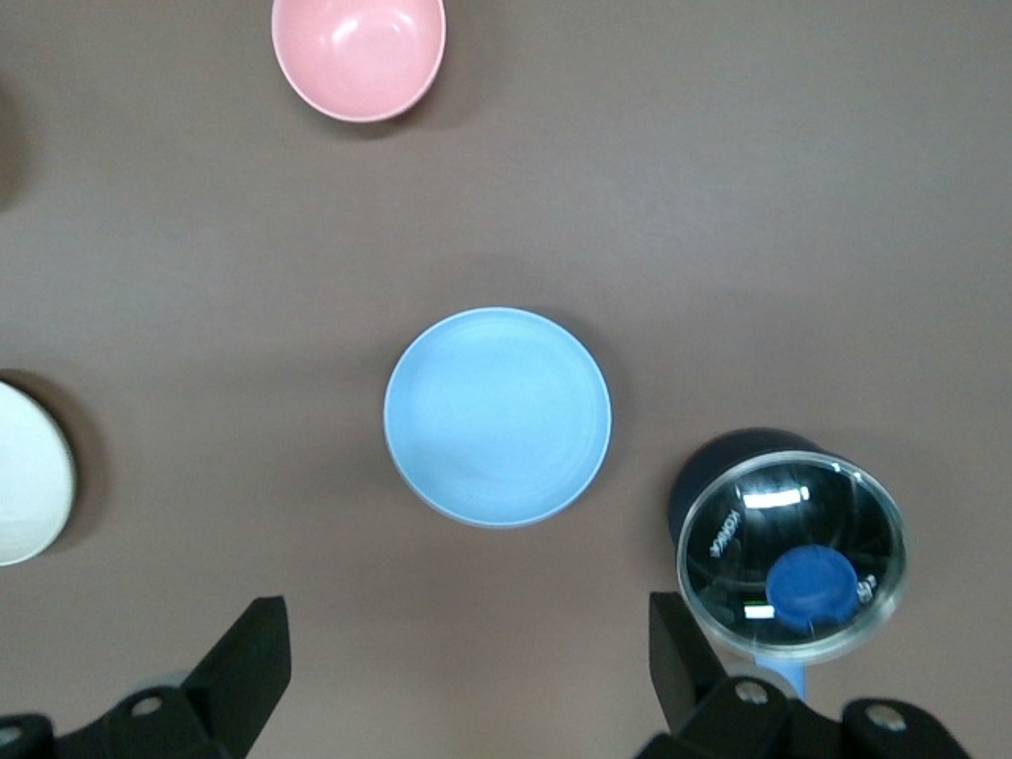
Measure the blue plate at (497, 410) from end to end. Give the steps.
Real span ≈ 20.0 cm
Endpoints: (385, 417), (611, 417)
Span in pixels = 611 - 385 = 226 px
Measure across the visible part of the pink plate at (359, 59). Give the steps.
Real span ≈ 12.3 cm
Endpoints: (279, 60), (440, 60)
Span in pixels = 440 - 279 = 161 px
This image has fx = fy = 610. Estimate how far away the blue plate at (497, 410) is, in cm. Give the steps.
Distance from the camera = focal length × real span / span in pixels = 610 × 20.0 / 226 = 54.0 cm
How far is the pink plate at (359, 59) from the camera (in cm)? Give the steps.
Distance from the camera = focal length × real span / span in pixels = 610 × 12.3 / 161 = 46.6 cm
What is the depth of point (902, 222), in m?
0.495
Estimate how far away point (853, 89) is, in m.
0.482
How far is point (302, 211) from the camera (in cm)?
54.4
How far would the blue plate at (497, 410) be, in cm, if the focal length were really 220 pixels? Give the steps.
Distance from the camera = focal length × real span / span in pixels = 220 × 20.0 / 226 = 19.5 cm
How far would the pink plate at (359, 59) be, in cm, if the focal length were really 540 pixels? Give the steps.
Distance from the camera = focal length × real span / span in pixels = 540 × 12.3 / 161 = 41.3 cm
